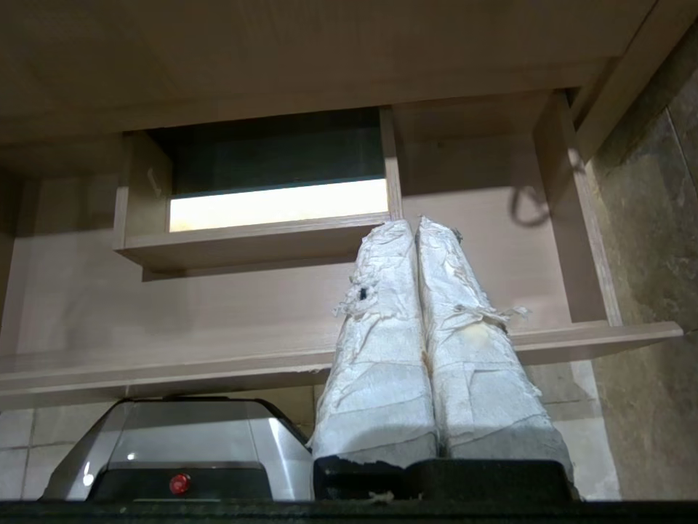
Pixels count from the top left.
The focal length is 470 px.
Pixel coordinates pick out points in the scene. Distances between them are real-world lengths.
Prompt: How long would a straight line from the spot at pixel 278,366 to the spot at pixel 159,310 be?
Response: 335 millimeters

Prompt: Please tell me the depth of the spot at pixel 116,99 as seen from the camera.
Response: 604 millimeters

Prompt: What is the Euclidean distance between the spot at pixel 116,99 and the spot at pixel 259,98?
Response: 176 millimeters

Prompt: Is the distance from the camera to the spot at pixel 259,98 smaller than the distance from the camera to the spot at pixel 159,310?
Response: yes

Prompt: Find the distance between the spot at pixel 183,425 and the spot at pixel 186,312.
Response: 174 millimeters

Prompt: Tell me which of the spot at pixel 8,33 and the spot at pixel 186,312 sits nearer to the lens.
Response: the spot at pixel 8,33

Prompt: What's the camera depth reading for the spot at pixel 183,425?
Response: 726 millimeters

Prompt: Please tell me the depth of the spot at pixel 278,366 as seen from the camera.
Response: 534 millimeters

